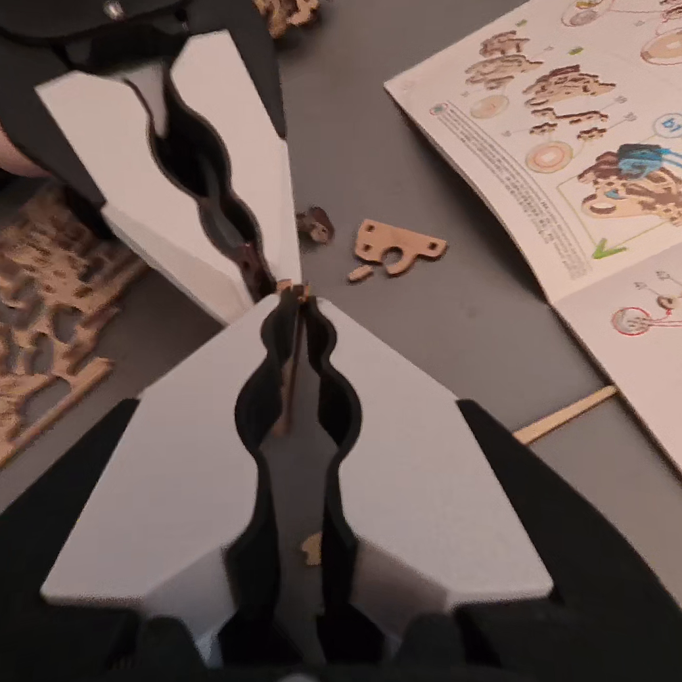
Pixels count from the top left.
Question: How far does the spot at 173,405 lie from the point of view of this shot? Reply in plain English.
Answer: The spot at 173,405 appears at a camera distance of 3.6 in.

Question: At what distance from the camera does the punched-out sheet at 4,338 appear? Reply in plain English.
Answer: The depth of the punched-out sheet at 4,338 is 10.7 in.

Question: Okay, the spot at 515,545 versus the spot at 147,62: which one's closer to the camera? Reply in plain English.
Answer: Between the spot at 515,545 and the spot at 147,62, the one that comes first in depth is the spot at 515,545.

